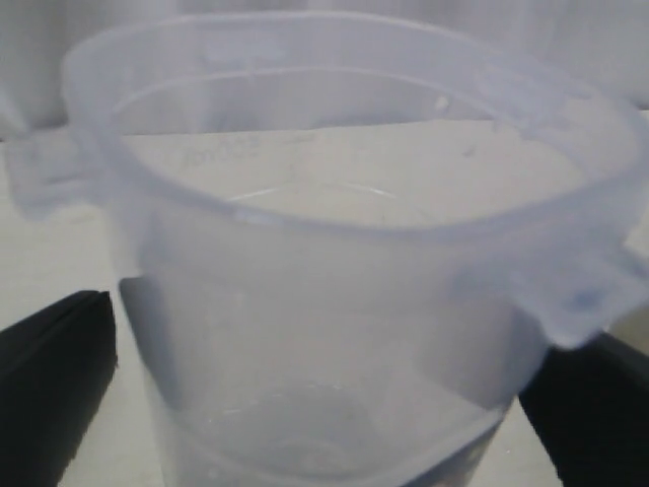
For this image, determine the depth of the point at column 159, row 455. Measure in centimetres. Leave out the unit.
19.8
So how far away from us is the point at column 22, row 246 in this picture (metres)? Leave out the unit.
0.291
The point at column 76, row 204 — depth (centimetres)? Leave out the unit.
33.0
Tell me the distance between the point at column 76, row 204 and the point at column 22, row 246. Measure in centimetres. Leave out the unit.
4.8
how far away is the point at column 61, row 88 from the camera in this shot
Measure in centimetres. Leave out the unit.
38.2
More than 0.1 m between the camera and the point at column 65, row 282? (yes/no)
Yes.
